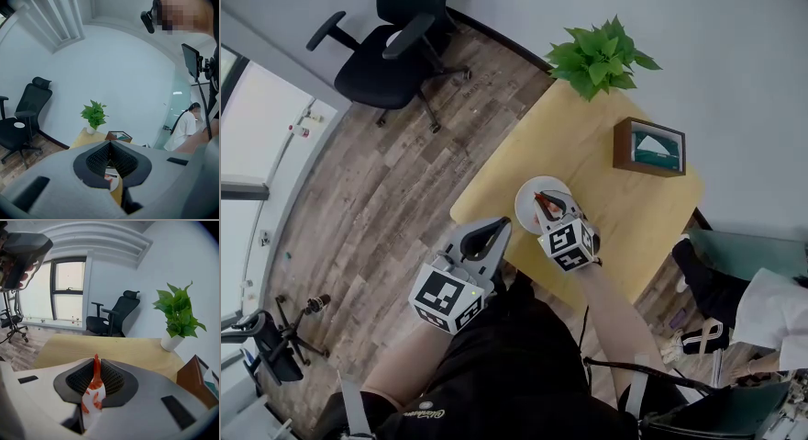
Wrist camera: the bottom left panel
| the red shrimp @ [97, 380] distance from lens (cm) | 9.6 |
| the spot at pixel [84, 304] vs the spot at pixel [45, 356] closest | spot at pixel [45, 356] |
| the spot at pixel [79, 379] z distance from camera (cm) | 6.4 |
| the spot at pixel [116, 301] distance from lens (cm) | 137.3 |
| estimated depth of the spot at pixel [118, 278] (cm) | 112.6 |
